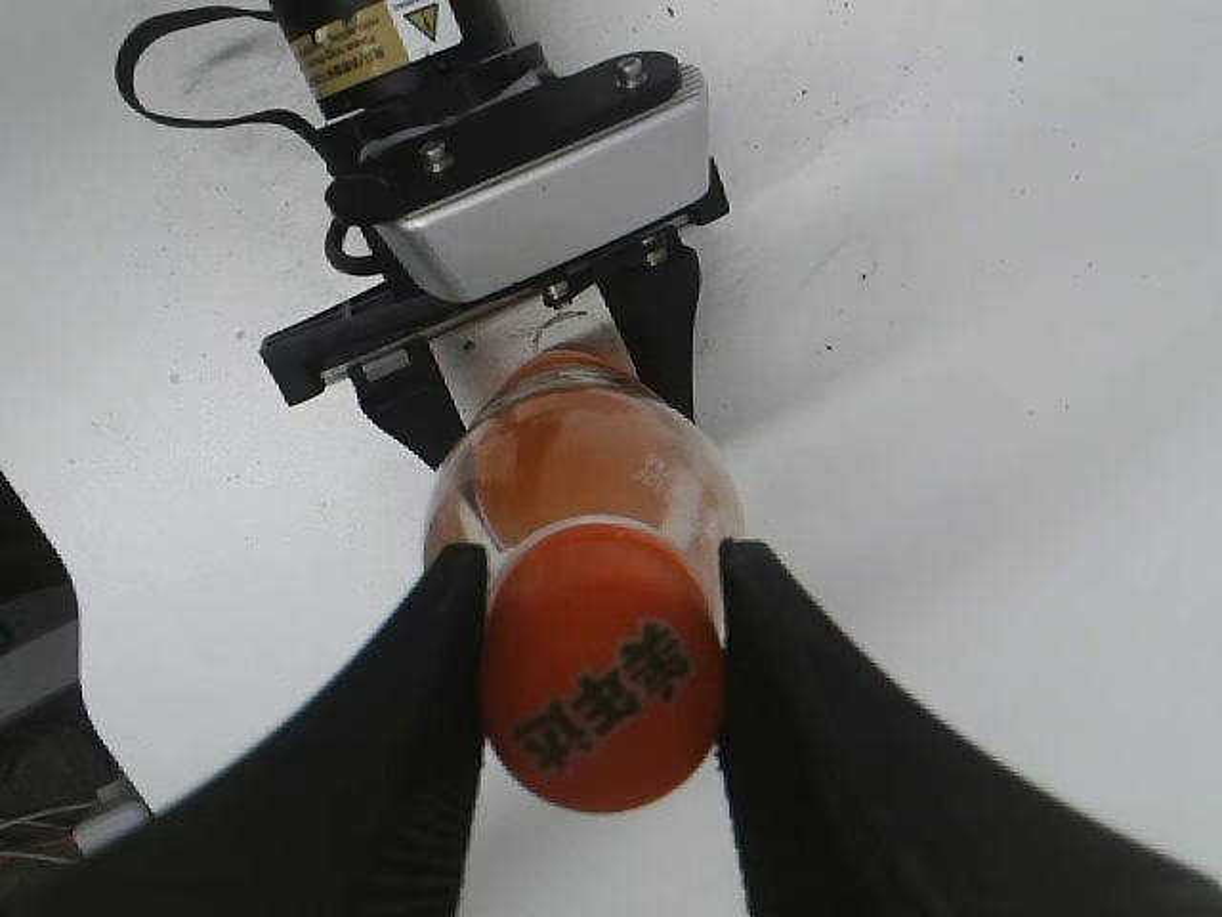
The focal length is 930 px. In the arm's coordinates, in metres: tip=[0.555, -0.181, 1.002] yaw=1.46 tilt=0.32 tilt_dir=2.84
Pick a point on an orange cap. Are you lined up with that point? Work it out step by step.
Orange cap: at (604, 677)
Going straight down, the gripper lands at: (606, 620)
Offset right in the picture ≈ -0.001 m
Offset up in the picture ≈ 0.000 m
Picture right, in the arm's axes = (cos(yaw), sin(yaw)) = (cos(1.46), sin(1.46)) = (0.111, 0.994)
Picture up, in the arm's axes = (-sin(yaw), cos(yaw)) = (-0.994, 0.111)
Move = offset right * picture right + offset up * picture up = -0.001 * (0.111, 0.994) + 0.000 * (-0.994, 0.111) = (0.000, -0.001) m
New position = tip + move = (0.555, -0.181) + (0.000, -0.001) = (0.555, -0.182) m
Distance to move = sqrt(0.000^2 + (-0.001)^2) = 0.001 m
Lined up (within 0.02 m)? 0.001 < 0.02, so yes
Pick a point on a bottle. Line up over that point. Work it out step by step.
Bottle: at (596, 497)
Going straight down, the gripper lands at: (606, 620)
Offset right in the picture ≈ 0.001 m
Offset up in the picture ≈ 0.013 m
Picture right, in the arm's axes = (cos(yaw), sin(yaw)) = (cos(1.46), sin(1.46)) = (0.111, 0.994)
Picture up, in the arm's axes = (-sin(yaw), cos(yaw)) = (-0.994, 0.111)
Move = offset right * picture right + offset up * picture up = 0.001 * (0.111, 0.994) + 0.013 * (-0.994, 0.111) = (-0.013, 0.002) m
New position = tip + move = (0.555, -0.181) + (-0.013, 0.002) = (0.542, -0.179) m
Distance to move = sqrt((-0.013)^2 + 0.002^2) = 0.013 m
Lined up before moving (within 0.02 m)? 0.013 < 0.02, so yes
